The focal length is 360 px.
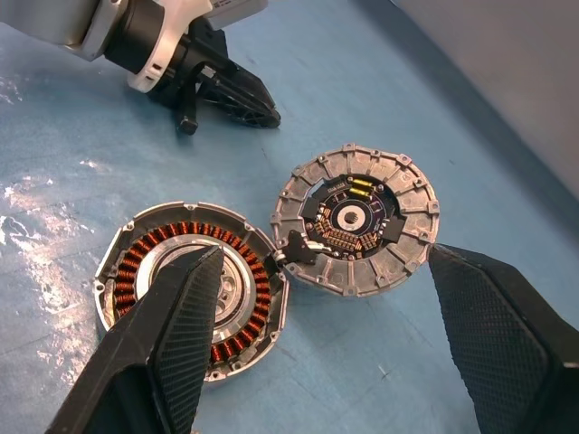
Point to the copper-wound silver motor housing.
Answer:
[237,291]

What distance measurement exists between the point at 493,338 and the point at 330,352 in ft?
0.504

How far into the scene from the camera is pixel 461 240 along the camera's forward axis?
0.316 m

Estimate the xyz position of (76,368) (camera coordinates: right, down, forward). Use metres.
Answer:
(-0.094, 0.068, 0.159)

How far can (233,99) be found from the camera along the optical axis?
0.870 ft

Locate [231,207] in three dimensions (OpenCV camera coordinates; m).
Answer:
(-0.037, -0.007, 0.242)

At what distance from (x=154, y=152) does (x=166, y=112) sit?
0.040 metres

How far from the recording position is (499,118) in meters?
0.481

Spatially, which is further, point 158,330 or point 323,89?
point 323,89

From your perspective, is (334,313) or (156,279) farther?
(334,313)

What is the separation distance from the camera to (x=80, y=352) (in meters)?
0.163

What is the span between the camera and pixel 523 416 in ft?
0.210

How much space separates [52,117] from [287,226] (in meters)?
0.166

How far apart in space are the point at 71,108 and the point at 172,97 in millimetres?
66

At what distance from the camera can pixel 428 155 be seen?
36.8cm

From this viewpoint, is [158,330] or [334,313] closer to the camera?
[158,330]

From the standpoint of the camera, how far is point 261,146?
0.930 ft

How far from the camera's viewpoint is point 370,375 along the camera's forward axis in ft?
0.709
